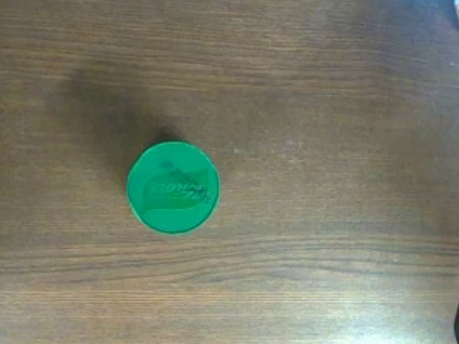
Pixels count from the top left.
the green container aperture needed (centimeters) = 6.4
